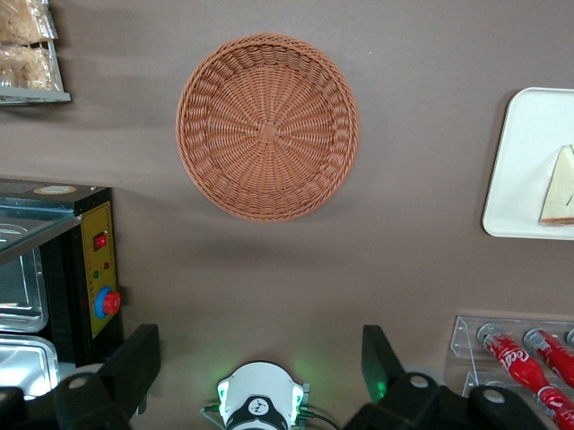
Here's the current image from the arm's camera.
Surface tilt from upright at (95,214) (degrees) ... 0
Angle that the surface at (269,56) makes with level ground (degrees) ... 56
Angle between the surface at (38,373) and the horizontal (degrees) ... 1
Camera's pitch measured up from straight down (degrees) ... 17
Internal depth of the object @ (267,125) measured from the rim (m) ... 0.044
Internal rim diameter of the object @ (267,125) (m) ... 0.274
